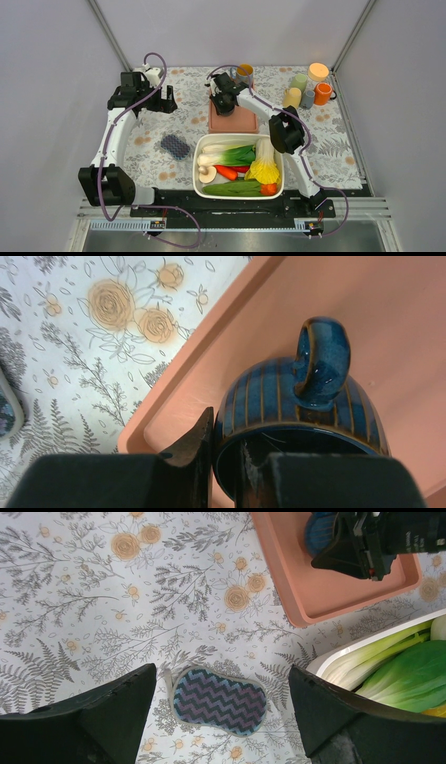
Prompt: How far forward is the pink tray seen at (399, 319), measured from the fingertips along where the gripper points?
A. 4.6cm
B. 2.9cm
C. 7.3cm
Response: A. 4.6cm

Prompt: Please report the distance between the fingertips and the blue striped mug seen at (273, 403).
A. 3.4cm
B. 6.2cm
C. 1.8cm
D. 1.0cm
Response: B. 6.2cm

Prompt: Would lining up on the pink tray seen at (399, 319) mean heading right?
A. Yes
B. No
Response: A. Yes

